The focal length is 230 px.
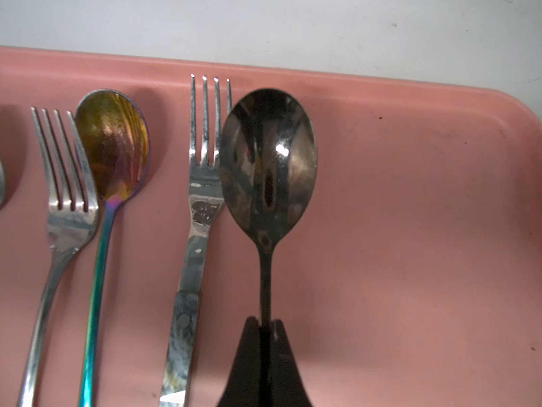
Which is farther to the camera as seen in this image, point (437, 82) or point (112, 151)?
point (437, 82)

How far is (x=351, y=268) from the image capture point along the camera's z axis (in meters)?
0.127

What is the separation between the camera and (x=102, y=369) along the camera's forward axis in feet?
0.366

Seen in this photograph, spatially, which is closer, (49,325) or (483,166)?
(49,325)

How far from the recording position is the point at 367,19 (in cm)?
15.6

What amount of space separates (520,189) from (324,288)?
0.133 metres

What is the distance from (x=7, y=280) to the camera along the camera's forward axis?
11.5cm

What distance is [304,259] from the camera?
12.6 centimetres

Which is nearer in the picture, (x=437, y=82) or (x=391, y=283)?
(x=391, y=283)

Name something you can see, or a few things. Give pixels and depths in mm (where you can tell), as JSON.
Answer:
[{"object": "pink tray", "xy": [437, 211], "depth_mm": 135}, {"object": "fork", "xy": [203, 196], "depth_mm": 125}, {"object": "dark spoon", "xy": [268, 159]}]

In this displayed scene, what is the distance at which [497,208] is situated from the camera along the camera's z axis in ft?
0.451

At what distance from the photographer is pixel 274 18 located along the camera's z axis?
0.151 m

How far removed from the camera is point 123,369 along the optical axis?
11.2cm

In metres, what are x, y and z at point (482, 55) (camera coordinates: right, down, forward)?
(0.144, -0.094, 0.156)

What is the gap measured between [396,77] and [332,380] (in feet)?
0.565

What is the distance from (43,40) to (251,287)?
19.2 centimetres

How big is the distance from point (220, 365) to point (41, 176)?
137 mm

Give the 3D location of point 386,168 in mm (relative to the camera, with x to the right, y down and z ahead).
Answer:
(69, -20, 137)
